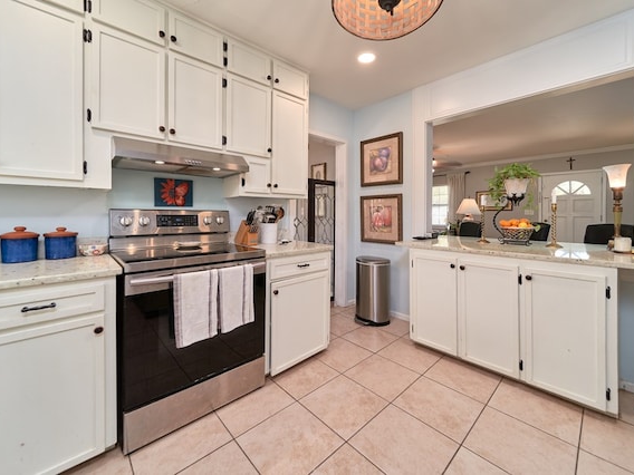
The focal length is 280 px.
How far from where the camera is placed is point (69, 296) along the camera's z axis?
131 cm

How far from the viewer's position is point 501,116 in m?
3.80

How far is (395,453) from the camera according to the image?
1401mm

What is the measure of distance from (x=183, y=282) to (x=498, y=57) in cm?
307

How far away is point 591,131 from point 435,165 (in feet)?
9.91

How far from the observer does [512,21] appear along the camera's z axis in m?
1.93

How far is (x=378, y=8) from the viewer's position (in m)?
1.51

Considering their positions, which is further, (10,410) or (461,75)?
(461,75)

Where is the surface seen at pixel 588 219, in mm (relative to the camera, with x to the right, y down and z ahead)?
(5683, -387, 5553)

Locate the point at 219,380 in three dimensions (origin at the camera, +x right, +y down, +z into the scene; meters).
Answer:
(-0.60, 0.89, 1.75)

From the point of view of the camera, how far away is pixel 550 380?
1730mm

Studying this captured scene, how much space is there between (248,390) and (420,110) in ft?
10.0

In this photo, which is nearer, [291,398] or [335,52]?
[291,398]

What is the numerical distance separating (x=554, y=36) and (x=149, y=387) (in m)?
3.64

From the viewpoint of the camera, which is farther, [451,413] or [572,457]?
[451,413]

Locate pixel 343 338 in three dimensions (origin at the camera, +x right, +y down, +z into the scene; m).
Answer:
(0.26, 0.99, 2.71)

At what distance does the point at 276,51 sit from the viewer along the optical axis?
2.37m

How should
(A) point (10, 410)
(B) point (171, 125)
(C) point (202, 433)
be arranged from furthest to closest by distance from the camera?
(B) point (171, 125), (C) point (202, 433), (A) point (10, 410)

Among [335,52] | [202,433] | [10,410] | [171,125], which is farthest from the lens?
[335,52]

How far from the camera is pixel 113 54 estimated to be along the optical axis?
169 centimetres

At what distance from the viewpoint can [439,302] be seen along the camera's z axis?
2298 millimetres

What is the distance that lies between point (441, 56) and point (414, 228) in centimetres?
161

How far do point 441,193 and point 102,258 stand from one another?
26.5 ft
